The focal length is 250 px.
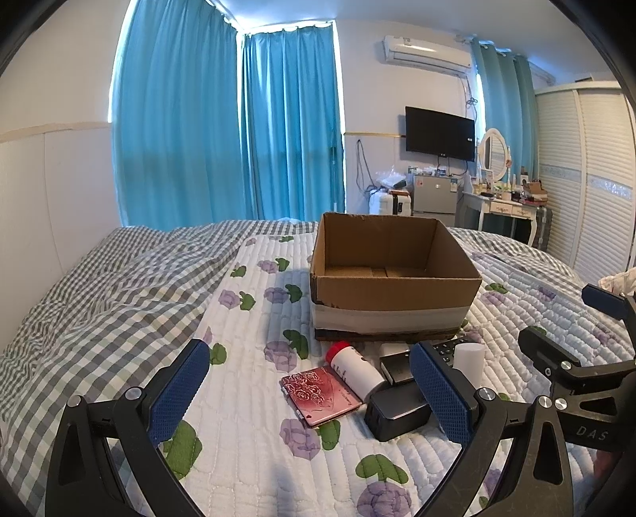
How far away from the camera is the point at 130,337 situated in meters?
0.17

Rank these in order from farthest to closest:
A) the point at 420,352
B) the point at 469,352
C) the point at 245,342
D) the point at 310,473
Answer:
the point at 245,342
the point at 469,352
the point at 310,473
the point at 420,352

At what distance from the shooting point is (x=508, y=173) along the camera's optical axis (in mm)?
1690

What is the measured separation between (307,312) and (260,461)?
0.799 feet

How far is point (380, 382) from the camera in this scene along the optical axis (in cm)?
23.3

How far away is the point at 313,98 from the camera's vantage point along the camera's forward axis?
6.207 feet

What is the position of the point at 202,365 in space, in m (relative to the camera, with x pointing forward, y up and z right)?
(0.094, -0.041, -0.046)

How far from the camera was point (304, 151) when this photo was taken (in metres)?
2.10

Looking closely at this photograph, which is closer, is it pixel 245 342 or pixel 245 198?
pixel 245 342

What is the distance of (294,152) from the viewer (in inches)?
83.66

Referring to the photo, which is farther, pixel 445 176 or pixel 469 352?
pixel 445 176

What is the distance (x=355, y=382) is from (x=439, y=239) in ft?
0.96

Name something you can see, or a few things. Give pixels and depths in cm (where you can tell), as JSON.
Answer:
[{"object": "pink rose-patterned case", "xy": [320, 394], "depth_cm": 23.9}, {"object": "open cardboard box", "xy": [396, 275]}, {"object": "small fridge", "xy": [433, 195], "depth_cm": 170.9}, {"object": "wardrobe", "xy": [588, 175]}, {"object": "grey checked sheet", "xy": [99, 302], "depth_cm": 24.4}, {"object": "white floral quilt", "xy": [254, 438], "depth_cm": 16.2}]

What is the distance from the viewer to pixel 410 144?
184.2 centimetres

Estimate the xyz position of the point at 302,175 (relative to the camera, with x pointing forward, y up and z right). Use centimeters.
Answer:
(219.1, 91.4, -5.9)

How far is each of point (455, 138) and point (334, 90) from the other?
1.22 m

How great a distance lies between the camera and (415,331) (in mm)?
294

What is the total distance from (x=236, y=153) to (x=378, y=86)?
145.7 cm
